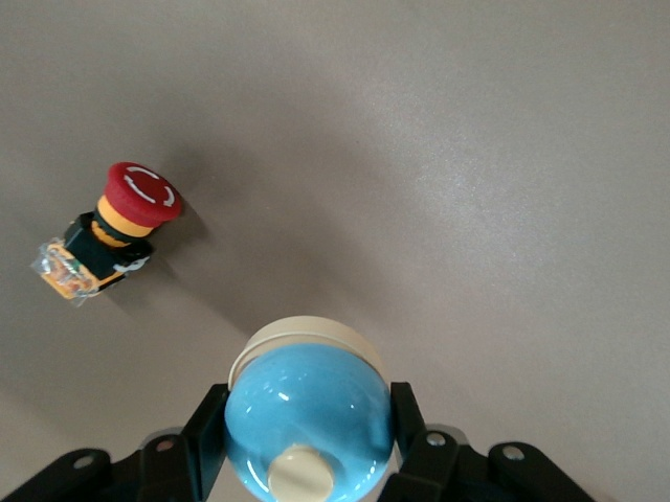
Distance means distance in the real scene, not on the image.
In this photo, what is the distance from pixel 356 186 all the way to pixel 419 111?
0.164 feet

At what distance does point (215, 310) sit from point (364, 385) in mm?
136

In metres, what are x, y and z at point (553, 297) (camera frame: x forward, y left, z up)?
(0.225, -0.120, -0.025)

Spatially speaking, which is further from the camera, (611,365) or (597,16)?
(611,365)

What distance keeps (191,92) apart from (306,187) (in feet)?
0.26

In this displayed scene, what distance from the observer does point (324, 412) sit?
0.12m

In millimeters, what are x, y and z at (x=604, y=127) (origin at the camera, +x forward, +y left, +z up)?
(202, -135, 63)

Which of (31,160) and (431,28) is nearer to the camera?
(431,28)

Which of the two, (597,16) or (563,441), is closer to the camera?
(597,16)

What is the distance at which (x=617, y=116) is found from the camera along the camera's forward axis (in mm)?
201

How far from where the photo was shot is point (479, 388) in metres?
0.24

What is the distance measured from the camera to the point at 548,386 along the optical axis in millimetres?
237

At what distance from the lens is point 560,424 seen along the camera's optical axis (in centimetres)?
24.2

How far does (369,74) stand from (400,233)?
0.275 feet

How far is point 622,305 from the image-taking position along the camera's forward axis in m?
0.22

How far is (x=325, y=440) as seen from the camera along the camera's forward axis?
0.12 meters

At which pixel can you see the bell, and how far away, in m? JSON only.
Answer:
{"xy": [305, 417], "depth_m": 0.122}

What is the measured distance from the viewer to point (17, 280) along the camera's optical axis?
245 millimetres
